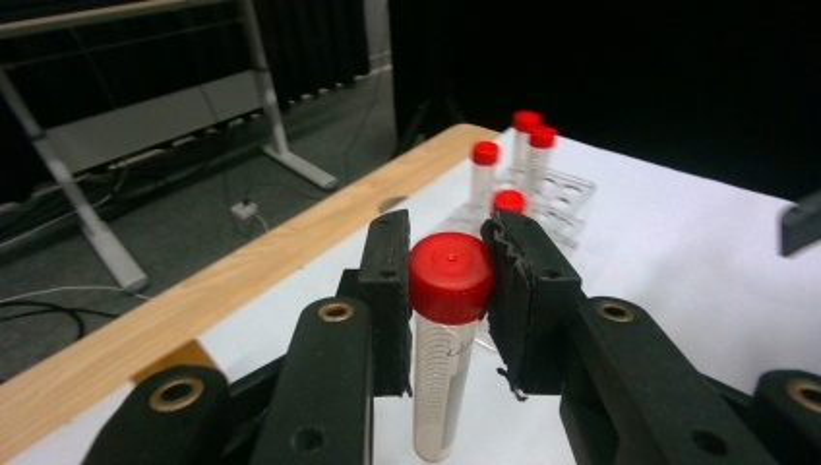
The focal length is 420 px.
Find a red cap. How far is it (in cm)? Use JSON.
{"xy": [452, 272], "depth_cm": 8.3}
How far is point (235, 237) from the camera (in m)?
1.448
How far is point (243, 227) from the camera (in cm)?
147.4
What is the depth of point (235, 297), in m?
0.402
